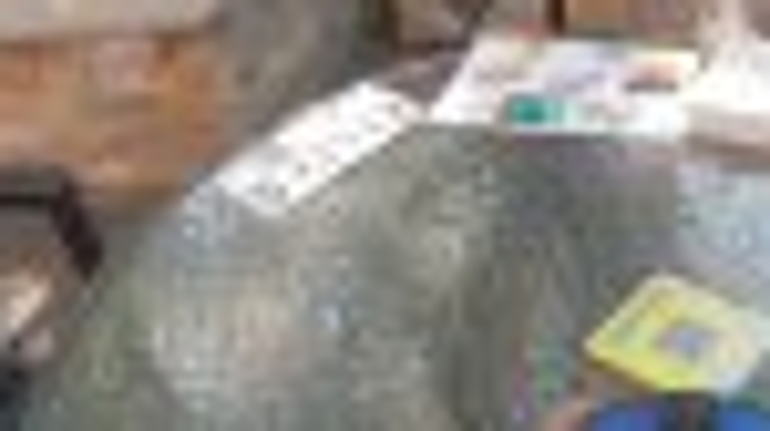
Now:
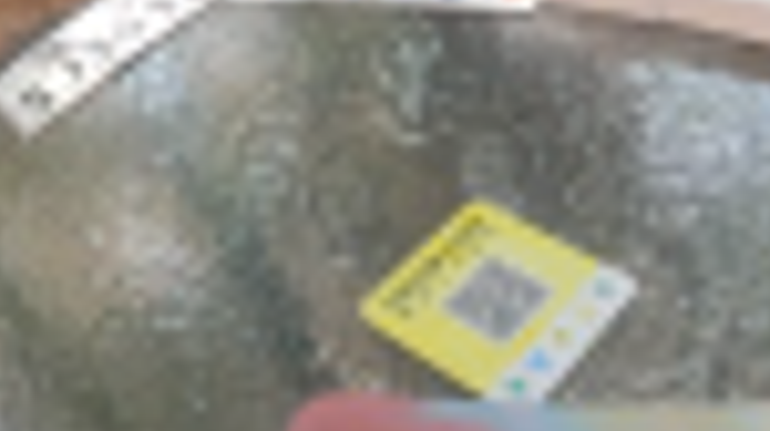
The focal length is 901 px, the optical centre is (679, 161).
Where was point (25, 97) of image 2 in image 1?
[258, 189]
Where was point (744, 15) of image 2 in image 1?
out of view
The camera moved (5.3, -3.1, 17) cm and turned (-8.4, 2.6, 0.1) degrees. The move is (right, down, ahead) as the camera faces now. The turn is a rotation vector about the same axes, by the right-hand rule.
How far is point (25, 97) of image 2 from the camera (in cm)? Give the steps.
Match in image 1: (258, 189)
Lens distortion: too large to triangulate
Depth by eye ≈ 44.6 cm
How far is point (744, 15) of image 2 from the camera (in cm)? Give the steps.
Match in image 1: out of view, so can't triangulate
Depth by eye ≈ 49.5 cm
